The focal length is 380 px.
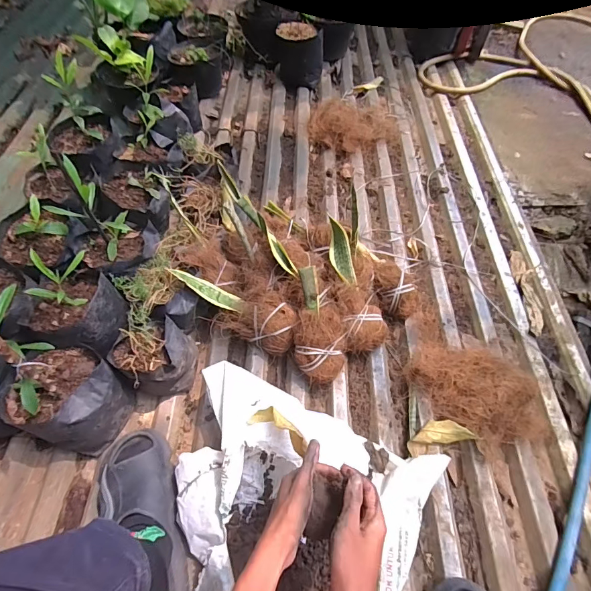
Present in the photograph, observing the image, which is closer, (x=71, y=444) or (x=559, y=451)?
(x=71, y=444)

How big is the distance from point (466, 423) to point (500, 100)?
116.1 centimetres

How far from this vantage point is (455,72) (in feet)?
4.58

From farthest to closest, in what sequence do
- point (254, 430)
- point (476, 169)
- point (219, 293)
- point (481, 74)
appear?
point (481, 74)
point (476, 169)
point (219, 293)
point (254, 430)

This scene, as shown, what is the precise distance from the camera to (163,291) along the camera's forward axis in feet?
2.38

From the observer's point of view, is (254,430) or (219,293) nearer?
(254,430)

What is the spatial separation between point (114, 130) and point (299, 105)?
61.5 cm

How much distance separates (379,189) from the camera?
1.06 metres

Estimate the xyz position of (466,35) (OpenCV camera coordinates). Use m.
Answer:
(0.622, -0.947, 1.393)

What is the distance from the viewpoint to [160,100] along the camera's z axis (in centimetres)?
105.3

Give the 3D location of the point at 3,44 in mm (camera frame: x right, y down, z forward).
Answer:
(-1015, -871, 1324)

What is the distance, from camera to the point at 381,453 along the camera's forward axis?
2.116 feet

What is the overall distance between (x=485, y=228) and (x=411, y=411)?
545 mm

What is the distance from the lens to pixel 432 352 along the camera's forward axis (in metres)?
0.78

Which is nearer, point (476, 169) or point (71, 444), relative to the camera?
point (71, 444)

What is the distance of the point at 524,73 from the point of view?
1.40m

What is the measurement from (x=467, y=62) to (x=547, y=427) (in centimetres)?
134.7

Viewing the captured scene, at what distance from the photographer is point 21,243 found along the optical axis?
74.5 centimetres

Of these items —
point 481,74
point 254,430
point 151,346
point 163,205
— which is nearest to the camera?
point 254,430

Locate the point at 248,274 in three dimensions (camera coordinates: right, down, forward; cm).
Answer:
(-9.2, -4.2, 75.6)

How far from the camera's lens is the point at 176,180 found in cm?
90.9

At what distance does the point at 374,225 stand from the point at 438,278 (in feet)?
0.73

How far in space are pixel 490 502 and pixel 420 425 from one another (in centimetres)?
15.9
